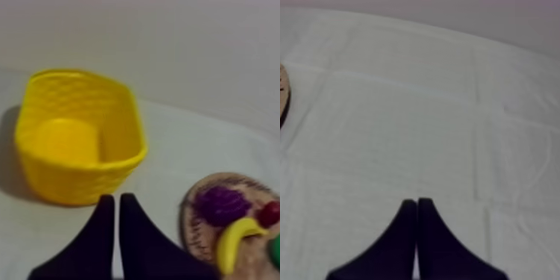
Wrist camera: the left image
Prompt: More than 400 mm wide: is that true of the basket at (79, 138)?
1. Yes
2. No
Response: 2.

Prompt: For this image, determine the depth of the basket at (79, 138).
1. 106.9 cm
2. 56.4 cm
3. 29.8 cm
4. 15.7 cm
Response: 2.

